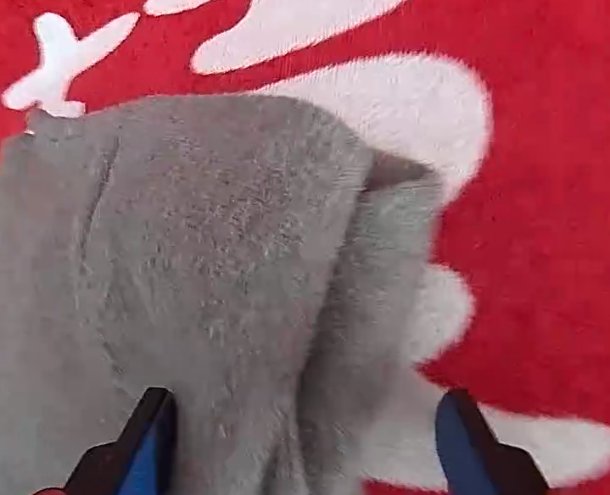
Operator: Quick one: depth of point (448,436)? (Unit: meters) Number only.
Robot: 0.100
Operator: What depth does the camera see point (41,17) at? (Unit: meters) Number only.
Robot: 0.293
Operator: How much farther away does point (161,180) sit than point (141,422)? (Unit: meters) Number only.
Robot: 0.041
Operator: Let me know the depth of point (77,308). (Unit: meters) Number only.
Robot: 0.153
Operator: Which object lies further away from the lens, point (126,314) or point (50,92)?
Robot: point (50,92)
